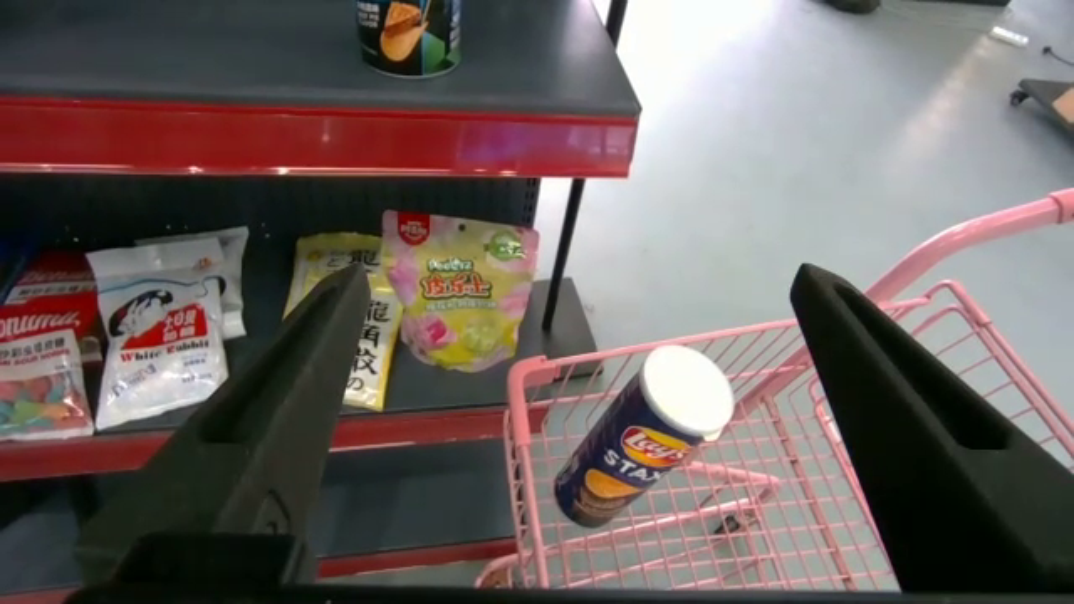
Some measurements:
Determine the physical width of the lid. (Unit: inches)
That'd be about 2.6 in.
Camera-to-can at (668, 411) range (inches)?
14.2 in from the camera.
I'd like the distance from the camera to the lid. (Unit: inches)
Its depth is about 14.9 in.
